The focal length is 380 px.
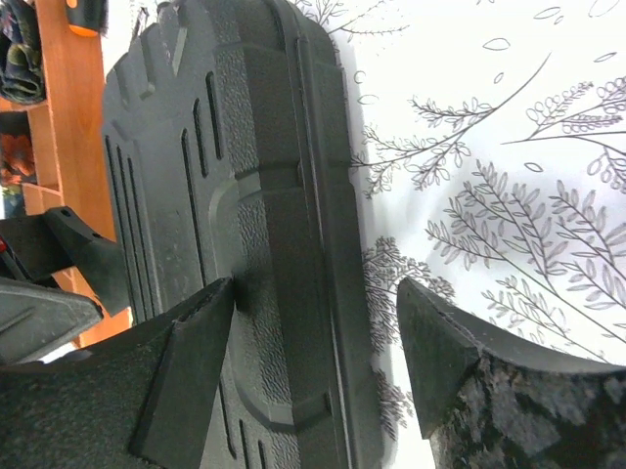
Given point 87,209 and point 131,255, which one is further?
point 87,209

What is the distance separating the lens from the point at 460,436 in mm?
85

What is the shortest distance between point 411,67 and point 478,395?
0.422ft

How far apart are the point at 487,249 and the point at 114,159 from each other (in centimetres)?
19.5

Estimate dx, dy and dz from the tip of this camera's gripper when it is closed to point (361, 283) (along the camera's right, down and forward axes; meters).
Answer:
(0.021, 0.002, 0.025)

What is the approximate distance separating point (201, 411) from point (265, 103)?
0.10 metres

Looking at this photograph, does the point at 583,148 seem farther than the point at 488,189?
No

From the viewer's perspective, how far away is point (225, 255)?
0.15 metres

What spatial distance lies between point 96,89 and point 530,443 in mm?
430

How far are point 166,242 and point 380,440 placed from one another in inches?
5.53

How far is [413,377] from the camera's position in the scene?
0.13 meters

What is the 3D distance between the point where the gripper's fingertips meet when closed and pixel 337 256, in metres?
0.02

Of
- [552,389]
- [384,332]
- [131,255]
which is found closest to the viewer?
[552,389]

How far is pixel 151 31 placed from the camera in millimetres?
167

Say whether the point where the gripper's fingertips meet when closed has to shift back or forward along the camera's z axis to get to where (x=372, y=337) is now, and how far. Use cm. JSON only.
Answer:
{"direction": "forward", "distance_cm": 4.1}

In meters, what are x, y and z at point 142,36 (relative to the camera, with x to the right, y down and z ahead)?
(-0.078, -0.091, 0.170)

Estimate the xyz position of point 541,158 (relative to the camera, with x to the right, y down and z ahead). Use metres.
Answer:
(0.076, -0.027, 0.128)

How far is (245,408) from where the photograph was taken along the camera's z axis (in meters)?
0.15

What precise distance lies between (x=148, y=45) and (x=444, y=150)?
0.14m

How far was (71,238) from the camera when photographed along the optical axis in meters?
0.30

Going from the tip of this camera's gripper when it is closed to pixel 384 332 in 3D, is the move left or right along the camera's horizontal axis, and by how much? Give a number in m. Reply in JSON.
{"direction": "right", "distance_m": 0.034}

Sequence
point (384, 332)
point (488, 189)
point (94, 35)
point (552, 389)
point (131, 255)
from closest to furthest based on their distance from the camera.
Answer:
point (552, 389) → point (488, 189) → point (384, 332) → point (131, 255) → point (94, 35)

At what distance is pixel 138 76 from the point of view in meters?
0.18

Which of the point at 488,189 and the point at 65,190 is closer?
the point at 488,189

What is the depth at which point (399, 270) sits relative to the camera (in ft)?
0.57

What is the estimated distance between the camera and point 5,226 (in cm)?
27.1

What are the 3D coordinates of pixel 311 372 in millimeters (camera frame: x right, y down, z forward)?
(-2, 51, 146)
